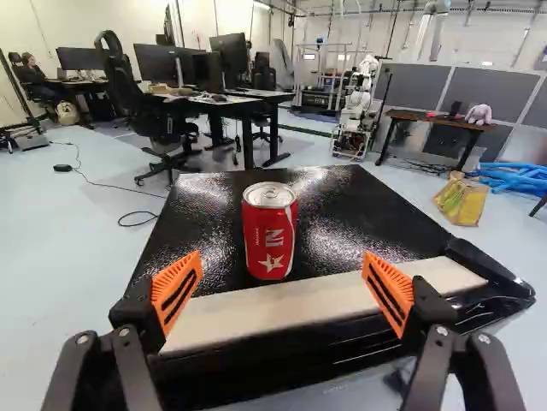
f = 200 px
Query: How wide should I open the fingers to get around the red cylindrical metal can at pixel (269,240)? (Unit: cm) A rough figure will do. Reply in plain English.
Result: Measured across, the red cylindrical metal can at pixel (269,240) comes to 6 cm.
Query: how long the red cylindrical metal can at pixel (269,240) in real life
(Unit: cm) A rough figure will do. Reply in plain English.
Result: Lengthwise, the red cylindrical metal can at pixel (269,240) comes in at around 11 cm.
Query: How far off is the red cylindrical metal can at pixel (269,240) from the pale flat strip at pixel (255,310)? (Unit: cm) A rough figure will do. Reply in plain English.
Result: The direct distance between the pale flat strip at pixel (255,310) and the red cylindrical metal can at pixel (269,240) works out to 7 cm.
